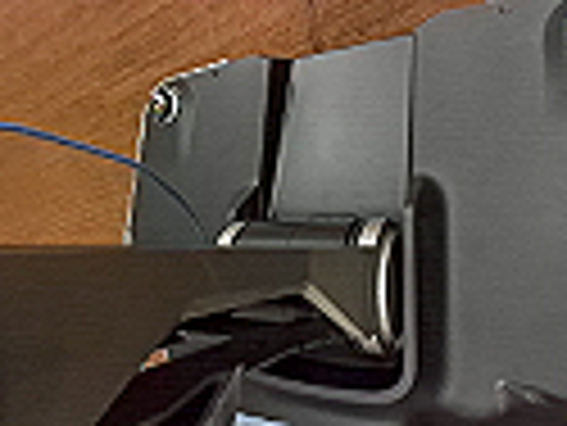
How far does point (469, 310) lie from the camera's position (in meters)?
0.366

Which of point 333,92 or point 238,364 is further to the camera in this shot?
point 333,92

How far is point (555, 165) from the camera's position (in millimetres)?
355

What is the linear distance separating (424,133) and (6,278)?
1.256 feet

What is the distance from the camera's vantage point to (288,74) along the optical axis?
56.3 centimetres

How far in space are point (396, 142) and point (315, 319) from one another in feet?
0.807

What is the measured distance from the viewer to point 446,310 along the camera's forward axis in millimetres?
372

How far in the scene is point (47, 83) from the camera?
3.976 ft

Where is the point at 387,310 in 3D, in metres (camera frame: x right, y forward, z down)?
(0.086, 0.334, 0.081)

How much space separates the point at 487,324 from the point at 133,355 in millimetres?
318

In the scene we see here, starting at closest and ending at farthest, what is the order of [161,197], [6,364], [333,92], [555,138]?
[6,364] → [555,138] → [333,92] → [161,197]

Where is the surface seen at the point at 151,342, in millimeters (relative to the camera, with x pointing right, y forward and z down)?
(-50, 160, 49)

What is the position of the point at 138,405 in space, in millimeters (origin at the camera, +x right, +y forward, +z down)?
(-60, 176, 81)

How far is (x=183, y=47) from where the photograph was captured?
0.950 metres

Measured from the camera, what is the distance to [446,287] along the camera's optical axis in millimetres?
375

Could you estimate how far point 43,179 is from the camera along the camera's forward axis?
123.6cm

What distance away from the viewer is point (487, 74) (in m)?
0.397

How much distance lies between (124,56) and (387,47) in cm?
77.7

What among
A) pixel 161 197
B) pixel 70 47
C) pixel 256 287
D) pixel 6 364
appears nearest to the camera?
pixel 6 364

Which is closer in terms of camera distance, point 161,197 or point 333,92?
point 333,92

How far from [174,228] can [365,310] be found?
1.097 feet

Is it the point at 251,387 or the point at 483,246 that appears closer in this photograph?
the point at 483,246

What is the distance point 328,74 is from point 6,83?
1.208 metres
